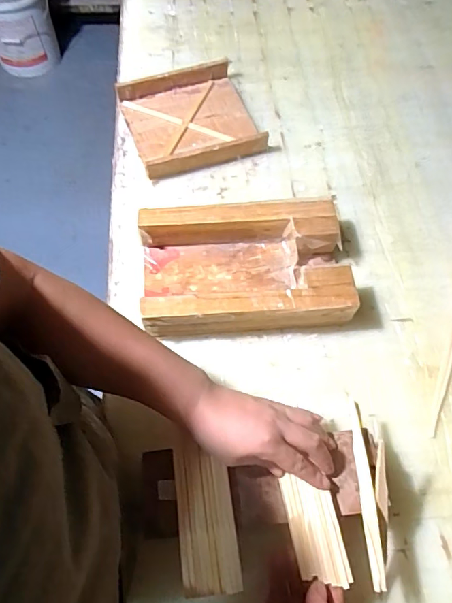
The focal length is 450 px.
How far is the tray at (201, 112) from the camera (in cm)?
75.6
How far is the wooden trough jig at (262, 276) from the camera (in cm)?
60.4
